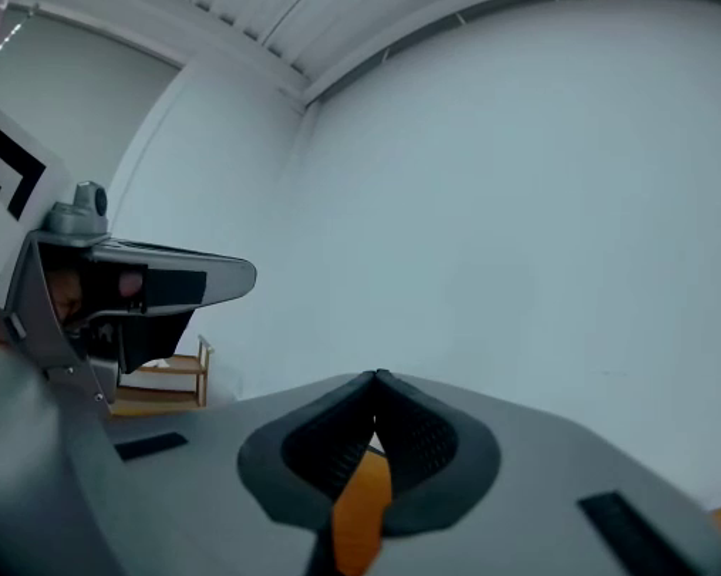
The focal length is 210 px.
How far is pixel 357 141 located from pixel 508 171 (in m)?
0.794

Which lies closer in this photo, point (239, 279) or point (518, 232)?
point (239, 279)

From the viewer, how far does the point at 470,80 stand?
1.873ft

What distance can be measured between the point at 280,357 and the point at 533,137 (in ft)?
4.424

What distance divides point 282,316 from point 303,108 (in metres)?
1.671

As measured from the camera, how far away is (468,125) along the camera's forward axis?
0.568m

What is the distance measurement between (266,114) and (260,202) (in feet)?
2.308

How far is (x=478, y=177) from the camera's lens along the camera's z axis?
0.532m

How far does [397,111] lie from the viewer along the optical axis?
0.817 m

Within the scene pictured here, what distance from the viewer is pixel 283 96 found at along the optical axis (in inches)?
50.75

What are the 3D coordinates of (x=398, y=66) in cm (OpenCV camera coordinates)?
(20.5, -132.7, 88.2)

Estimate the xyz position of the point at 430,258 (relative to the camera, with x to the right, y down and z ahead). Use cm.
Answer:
(20.6, -8.6, 60.8)

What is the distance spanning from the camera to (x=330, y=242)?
3.075 feet

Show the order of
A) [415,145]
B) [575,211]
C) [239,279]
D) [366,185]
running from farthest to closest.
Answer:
[366,185] → [415,145] → [575,211] → [239,279]

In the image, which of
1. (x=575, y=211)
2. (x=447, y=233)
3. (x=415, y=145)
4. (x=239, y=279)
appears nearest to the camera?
(x=239, y=279)

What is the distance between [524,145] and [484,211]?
0.250 meters

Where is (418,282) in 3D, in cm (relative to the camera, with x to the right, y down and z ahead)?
(17.2, -1.5, 62.0)

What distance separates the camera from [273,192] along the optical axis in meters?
1.366

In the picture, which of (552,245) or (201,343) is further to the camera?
(201,343)

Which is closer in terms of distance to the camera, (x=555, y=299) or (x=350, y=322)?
(x=555, y=299)

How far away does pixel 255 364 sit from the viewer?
1212 millimetres

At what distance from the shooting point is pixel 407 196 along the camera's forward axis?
70.2cm

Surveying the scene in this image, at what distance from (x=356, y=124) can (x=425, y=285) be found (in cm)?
102.3
